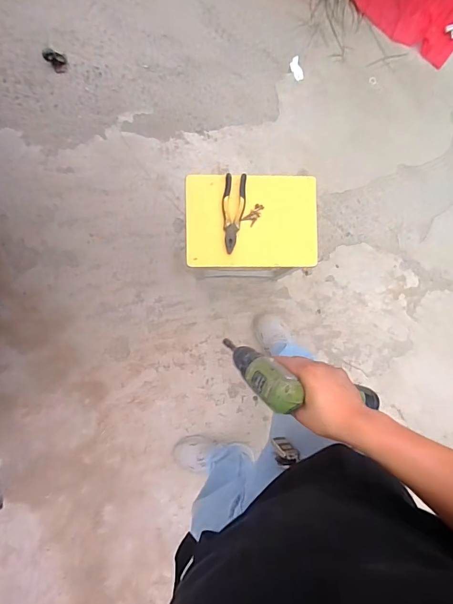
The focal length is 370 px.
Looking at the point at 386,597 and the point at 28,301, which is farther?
the point at 28,301

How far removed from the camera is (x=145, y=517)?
122.8cm

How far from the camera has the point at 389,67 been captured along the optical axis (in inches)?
51.82

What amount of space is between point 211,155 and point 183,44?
417mm

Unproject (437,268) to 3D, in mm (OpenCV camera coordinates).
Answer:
(763, -120, 1324)

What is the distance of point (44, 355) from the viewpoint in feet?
4.105

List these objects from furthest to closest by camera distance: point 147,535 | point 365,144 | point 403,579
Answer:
1. point 365,144
2. point 147,535
3. point 403,579

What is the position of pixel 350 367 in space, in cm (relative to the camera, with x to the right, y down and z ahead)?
(44.9, 23.7, 132.2)

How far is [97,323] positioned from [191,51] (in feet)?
3.366

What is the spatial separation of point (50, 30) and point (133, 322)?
3.501ft

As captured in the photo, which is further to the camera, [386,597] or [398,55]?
[398,55]

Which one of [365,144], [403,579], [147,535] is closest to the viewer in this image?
[403,579]

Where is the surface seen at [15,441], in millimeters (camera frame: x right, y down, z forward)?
(-712, 470, 1236)

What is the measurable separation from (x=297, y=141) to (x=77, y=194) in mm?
806

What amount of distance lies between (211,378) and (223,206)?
2.085 ft

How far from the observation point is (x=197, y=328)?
127.9 cm

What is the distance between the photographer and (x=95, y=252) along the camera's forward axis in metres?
1.258

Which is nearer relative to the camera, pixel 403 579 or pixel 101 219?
pixel 403 579

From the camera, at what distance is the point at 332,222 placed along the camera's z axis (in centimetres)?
131.6

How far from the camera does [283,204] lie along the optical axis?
908mm

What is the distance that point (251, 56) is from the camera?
130.7 cm

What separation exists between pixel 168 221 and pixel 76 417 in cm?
73.2

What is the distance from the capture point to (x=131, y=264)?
1261mm
